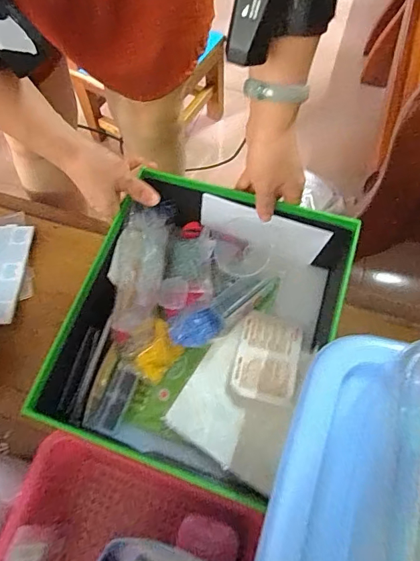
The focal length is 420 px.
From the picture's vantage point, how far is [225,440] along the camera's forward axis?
18.81 inches

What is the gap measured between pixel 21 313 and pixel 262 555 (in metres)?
0.40

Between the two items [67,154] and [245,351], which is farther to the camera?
[245,351]

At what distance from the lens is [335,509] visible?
0.30m

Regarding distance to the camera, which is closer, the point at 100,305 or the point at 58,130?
the point at 58,130

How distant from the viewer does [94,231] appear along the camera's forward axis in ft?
1.97

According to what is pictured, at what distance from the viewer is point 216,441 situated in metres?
0.48

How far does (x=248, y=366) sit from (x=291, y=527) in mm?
207

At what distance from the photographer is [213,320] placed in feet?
1.66

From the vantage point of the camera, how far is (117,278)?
444 millimetres

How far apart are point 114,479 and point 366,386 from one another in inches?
12.08

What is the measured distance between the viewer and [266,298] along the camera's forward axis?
0.54m

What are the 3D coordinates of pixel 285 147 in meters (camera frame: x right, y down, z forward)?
(0.069, -0.125, 0.382)

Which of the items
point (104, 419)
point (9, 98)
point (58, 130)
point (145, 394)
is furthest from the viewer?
point (145, 394)

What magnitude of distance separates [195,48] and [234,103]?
26.85 inches

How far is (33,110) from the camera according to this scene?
1.152 ft

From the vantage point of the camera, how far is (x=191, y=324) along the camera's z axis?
50.1 centimetres

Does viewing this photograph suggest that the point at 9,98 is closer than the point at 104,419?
Yes

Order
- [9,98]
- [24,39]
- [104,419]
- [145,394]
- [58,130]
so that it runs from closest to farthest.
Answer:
[24,39] < [9,98] < [58,130] < [104,419] < [145,394]

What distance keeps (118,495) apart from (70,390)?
13.3 cm

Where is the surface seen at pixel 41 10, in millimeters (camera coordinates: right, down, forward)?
(-164, -262, 371)

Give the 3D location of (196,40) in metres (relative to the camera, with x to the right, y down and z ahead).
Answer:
(-0.017, -0.292, 0.478)

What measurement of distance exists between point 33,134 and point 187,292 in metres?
0.24
